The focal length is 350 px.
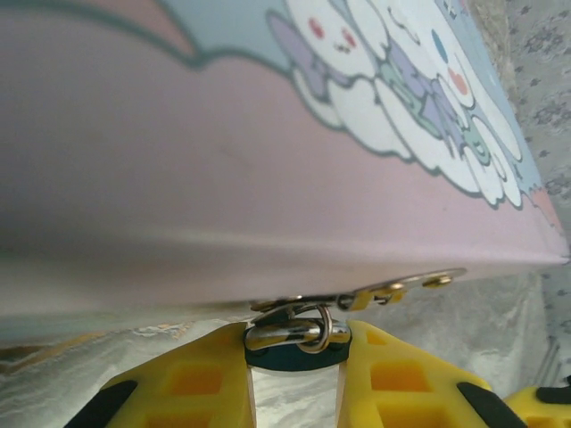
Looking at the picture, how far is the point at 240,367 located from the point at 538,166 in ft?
2.069

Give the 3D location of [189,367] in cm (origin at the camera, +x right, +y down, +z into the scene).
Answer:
(-1.9, 3.2, 7.1)

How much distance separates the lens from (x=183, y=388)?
0.225ft

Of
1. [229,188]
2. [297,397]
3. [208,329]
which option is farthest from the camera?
[297,397]

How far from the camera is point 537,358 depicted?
0.504 metres

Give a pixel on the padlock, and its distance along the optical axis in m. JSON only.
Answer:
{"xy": [297, 343], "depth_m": 0.075}

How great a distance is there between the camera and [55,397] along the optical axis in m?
0.099

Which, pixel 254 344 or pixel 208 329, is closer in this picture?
pixel 254 344

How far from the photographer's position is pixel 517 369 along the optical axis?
0.431 metres

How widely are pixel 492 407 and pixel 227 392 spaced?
44mm

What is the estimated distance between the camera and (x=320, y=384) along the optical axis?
7.04 inches

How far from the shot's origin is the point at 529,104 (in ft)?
1.765

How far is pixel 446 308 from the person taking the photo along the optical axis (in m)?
0.294

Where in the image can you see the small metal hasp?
(393, 290)

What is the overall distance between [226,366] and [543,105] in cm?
64.5

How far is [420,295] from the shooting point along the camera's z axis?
0.263 m

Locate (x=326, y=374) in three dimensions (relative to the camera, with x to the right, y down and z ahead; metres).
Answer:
(0.023, 0.084, 0.183)

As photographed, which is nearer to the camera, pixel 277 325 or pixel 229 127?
pixel 229 127

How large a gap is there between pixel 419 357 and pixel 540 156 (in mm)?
606
